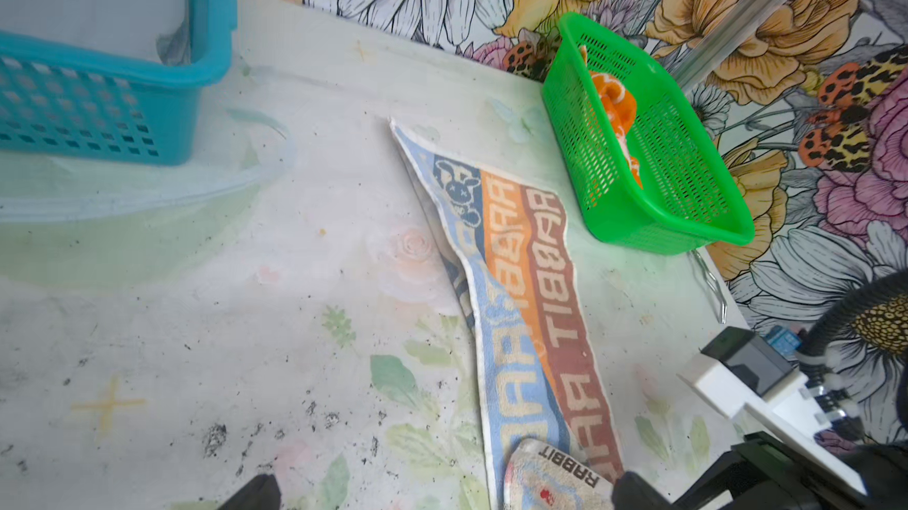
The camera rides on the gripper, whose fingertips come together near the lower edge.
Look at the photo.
Q: How far forward must the end effector still travel before its fingertips draw level with the blue basket near (52, 97)?
A: About 6.9 inches.
Q: Left or right of the claw is the blue basket near (52, 97)?
A: Left.
Q: Hand frame: the blue basket near (52, 97)'s up/down offset from the tool axis?
A: Up by 3.7 inches.
